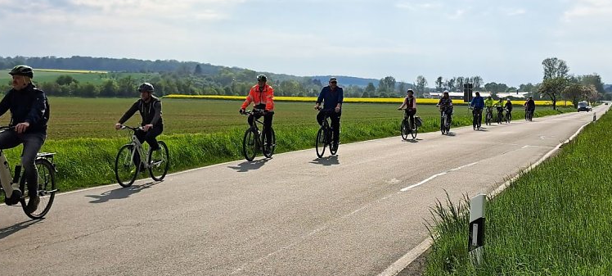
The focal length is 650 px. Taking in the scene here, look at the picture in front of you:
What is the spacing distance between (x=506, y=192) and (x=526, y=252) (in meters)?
3.47

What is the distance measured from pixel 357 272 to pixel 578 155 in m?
10.3

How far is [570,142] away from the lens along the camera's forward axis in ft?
66.2

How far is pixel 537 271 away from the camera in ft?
15.9

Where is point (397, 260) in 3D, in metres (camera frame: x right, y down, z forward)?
(0.90, 1.21, 6.44)

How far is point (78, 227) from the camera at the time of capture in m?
7.73

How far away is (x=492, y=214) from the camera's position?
7.01 m

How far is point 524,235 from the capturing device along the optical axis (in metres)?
6.00

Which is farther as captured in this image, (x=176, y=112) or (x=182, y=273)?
(x=176, y=112)

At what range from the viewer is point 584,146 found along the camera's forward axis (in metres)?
17.4

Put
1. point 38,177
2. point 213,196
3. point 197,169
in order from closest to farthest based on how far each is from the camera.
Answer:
point 38,177 → point 213,196 → point 197,169

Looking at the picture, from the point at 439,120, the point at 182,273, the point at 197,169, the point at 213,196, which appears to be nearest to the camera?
the point at 182,273

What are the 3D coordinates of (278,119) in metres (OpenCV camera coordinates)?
(-2.24, -1.47, 53.58)

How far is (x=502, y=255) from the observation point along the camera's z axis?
5392 mm

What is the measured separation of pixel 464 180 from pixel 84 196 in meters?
6.72

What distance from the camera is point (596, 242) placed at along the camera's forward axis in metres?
5.72

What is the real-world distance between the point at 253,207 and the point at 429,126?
25.3 metres

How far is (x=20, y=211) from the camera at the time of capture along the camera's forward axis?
872 cm

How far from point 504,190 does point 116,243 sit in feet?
17.9

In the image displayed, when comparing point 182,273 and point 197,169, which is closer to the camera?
point 182,273

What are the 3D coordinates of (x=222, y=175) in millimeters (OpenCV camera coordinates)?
(-1590, 721, 12572)

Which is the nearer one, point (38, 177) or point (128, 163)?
point (38, 177)

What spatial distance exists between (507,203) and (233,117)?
52.0 m
